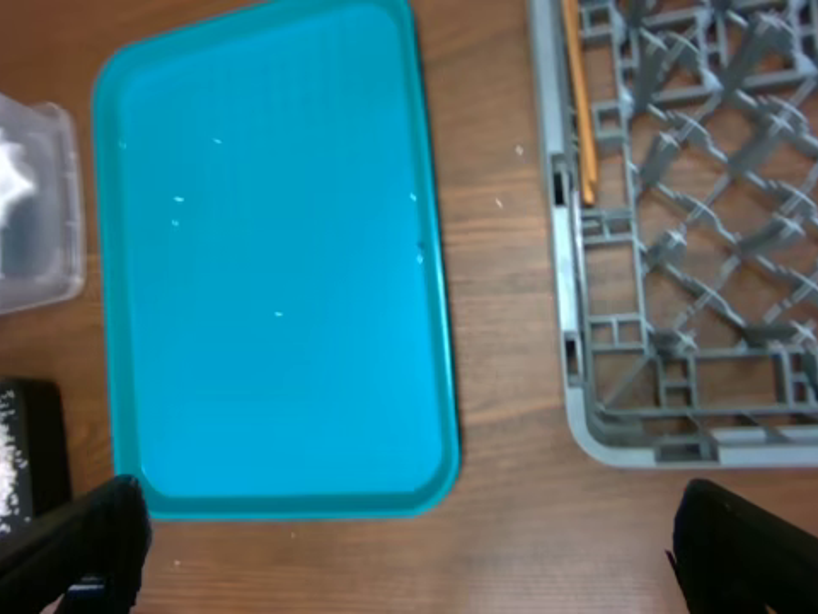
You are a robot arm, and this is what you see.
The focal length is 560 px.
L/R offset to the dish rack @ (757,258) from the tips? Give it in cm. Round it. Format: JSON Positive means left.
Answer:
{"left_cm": -22}
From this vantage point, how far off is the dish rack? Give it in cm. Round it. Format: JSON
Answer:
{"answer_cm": 34}
